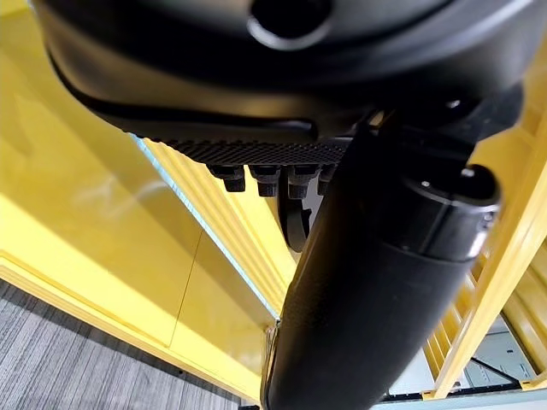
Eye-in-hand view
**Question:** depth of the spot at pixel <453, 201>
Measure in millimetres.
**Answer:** approx. 52 millimeters

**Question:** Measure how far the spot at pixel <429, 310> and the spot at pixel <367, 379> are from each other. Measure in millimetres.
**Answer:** approx. 28 millimeters

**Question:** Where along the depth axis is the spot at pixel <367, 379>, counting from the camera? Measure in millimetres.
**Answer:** approx. 73 millimeters

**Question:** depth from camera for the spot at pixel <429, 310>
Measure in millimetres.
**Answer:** approx. 63 millimeters

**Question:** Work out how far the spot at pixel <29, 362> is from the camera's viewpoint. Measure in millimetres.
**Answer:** approx. 519 millimeters

